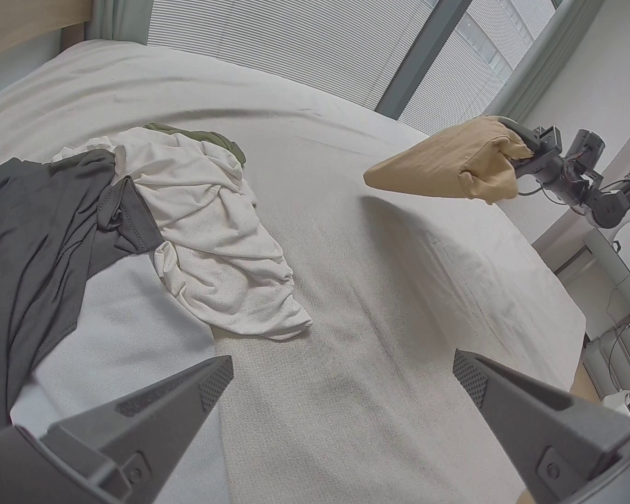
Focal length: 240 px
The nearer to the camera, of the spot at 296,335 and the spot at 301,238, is the spot at 296,335.
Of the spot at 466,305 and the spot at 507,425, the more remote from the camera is the spot at 466,305.
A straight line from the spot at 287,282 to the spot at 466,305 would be 0.322 m long.
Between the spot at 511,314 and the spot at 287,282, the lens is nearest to the spot at 287,282.
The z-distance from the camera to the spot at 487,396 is 0.064 m.
